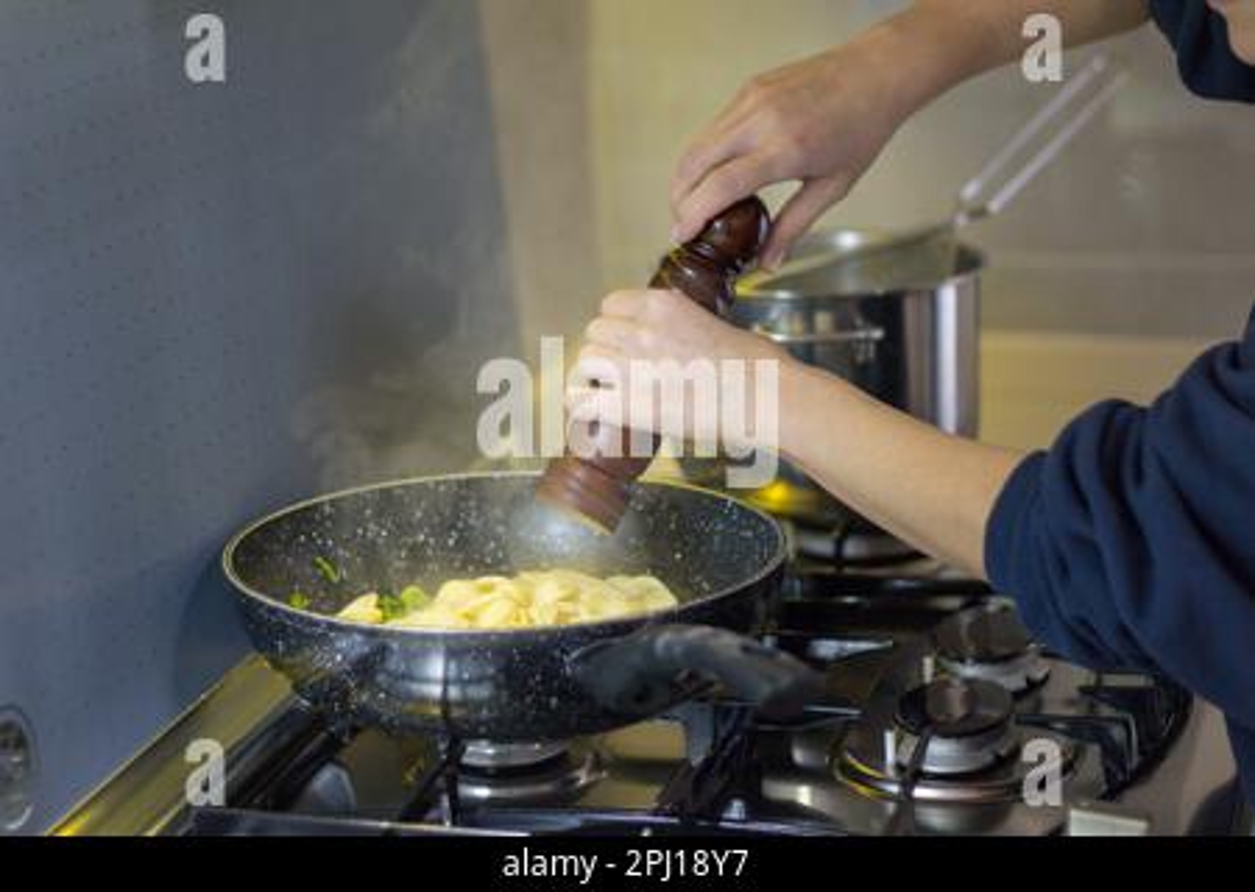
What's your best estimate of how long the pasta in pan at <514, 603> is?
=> ~0.6ft.
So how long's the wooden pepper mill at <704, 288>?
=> ~0.6ft.
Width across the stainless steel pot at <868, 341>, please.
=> ~0.7ft.
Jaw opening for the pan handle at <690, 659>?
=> ~0.1ft.
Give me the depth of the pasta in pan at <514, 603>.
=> ~4.7ft.
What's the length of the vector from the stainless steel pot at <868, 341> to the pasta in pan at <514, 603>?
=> ~1.2ft.
